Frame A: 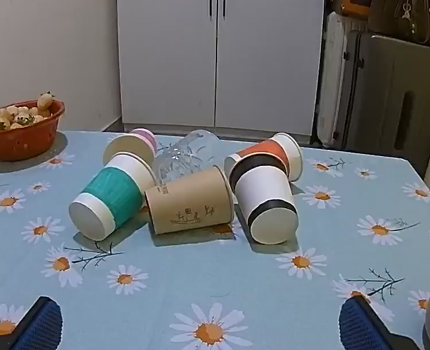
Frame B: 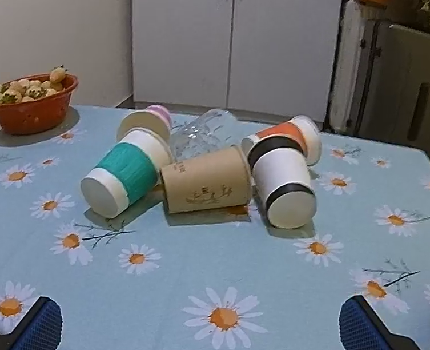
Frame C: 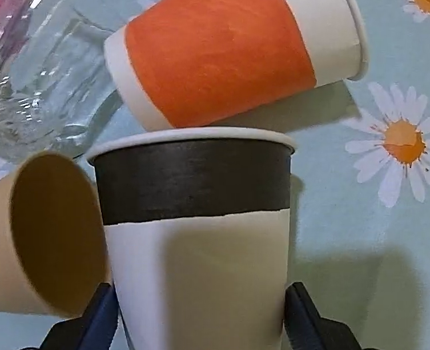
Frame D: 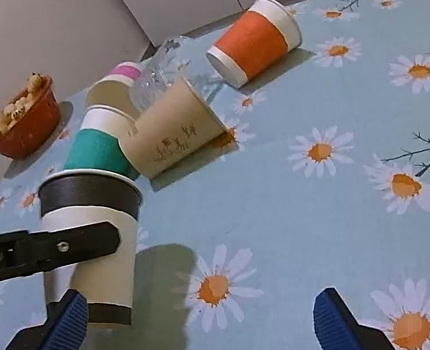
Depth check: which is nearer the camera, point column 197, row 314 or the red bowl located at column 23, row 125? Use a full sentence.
Out of point column 197, row 314 and the red bowl located at column 23, row 125, closest to the camera is point column 197, row 314.
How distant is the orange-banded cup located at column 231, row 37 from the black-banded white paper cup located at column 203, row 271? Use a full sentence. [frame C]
The 3D distance between the black-banded white paper cup located at column 203, row 271 and the orange-banded cup located at column 231, row 37 comes to 3.1 inches.
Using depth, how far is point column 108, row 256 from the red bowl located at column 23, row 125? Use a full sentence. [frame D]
distance from point column 108, row 256 to the red bowl located at column 23, row 125 is roughly 17.2 inches
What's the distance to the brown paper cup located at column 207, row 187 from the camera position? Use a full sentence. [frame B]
The brown paper cup located at column 207, row 187 sits 14.2 inches from the camera.
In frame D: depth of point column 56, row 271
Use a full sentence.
The camera is separated from point column 56, row 271 by 7.2 inches.
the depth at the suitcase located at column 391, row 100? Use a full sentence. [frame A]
Along the camera's viewing axis, the suitcase located at column 391, row 100 is 44.5 inches out.
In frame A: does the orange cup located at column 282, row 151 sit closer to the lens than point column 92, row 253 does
no
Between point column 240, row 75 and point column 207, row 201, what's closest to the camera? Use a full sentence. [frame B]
Of point column 240, row 75 and point column 207, row 201, the lower depth value goes to point column 207, row 201.
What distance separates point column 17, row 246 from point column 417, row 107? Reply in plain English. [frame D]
Straight-line distance, point column 17, row 246 to point column 417, row 107: 11.6 inches.
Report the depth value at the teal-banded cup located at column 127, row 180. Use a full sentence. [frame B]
The teal-banded cup located at column 127, row 180 appears at a camera distance of 14.0 inches.
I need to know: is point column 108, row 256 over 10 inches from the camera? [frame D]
no
